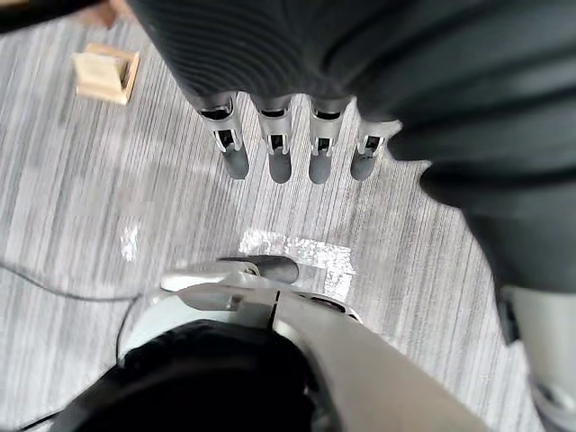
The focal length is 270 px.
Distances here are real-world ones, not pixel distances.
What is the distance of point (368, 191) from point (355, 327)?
0.549m

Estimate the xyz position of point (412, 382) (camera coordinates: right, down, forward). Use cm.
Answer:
(2.6, 3.6, 6.2)

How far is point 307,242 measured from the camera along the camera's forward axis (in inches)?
23.39

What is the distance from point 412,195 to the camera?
0.605 m

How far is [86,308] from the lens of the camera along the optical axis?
57.7 centimetres

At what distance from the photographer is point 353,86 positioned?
0.064 meters

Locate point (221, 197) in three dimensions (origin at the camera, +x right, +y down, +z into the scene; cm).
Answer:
(-15.9, -5.9, 58.3)

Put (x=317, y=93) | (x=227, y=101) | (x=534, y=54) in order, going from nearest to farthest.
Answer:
(x=534, y=54)
(x=317, y=93)
(x=227, y=101)

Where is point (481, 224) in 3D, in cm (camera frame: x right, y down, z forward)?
(4.4, 0.0, 6.5)

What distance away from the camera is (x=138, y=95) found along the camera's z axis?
1.876ft

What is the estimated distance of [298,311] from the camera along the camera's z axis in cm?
7.7

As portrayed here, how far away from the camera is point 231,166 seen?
167mm

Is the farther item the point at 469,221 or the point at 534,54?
the point at 469,221

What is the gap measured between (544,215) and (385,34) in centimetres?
4.7

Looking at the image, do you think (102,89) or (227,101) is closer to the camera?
(227,101)

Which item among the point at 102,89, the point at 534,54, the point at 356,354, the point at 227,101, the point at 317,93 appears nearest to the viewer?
the point at 534,54

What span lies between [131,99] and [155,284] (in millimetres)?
392

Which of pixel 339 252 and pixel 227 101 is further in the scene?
pixel 339 252

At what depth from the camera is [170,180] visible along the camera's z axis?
57.7 centimetres

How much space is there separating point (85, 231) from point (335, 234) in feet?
1.727

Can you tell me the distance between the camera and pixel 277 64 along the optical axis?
0.230ft

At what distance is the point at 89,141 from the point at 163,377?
0.676 m

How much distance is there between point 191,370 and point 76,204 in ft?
2.207
